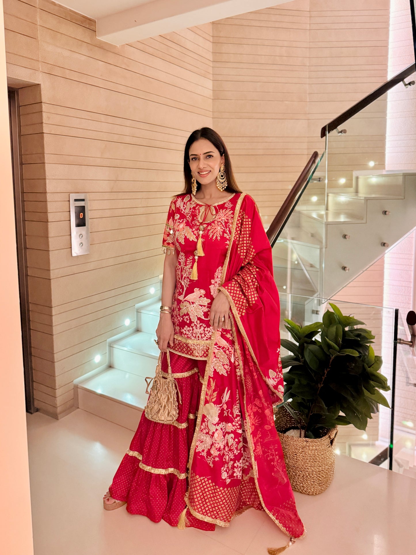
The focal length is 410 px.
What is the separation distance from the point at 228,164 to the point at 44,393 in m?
2.04

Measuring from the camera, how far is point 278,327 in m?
1.83

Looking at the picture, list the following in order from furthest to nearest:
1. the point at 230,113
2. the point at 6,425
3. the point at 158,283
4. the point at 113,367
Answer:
the point at 230,113 > the point at 158,283 > the point at 113,367 > the point at 6,425

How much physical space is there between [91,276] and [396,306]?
13.1 feet

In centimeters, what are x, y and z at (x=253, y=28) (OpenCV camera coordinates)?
(49, -269, 446)

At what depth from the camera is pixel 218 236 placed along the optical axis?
177 centimetres

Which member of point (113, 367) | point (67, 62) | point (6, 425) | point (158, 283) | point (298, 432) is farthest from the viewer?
point (158, 283)

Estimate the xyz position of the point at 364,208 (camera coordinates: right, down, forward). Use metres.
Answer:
(1.31, -0.58, 3.47)

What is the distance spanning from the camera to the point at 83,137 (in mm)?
2771

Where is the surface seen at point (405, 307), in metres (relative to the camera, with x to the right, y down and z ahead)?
(2.49, 0.37, 5.21)

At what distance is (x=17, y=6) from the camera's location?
2291mm

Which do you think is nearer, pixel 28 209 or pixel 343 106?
pixel 28 209

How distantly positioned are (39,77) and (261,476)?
2.47 meters

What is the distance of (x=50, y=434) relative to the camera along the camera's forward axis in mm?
2596

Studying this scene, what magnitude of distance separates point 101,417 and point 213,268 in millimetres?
1582

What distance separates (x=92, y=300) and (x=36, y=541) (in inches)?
61.6

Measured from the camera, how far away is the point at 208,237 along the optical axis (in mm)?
1778

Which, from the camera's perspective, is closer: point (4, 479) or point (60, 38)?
point (4, 479)

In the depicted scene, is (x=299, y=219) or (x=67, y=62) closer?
(x=67, y=62)

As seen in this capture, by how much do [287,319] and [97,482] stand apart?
1.30 m

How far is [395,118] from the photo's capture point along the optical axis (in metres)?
3.26

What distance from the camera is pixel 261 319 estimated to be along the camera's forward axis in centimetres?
179

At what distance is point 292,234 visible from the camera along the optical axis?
3.36 m
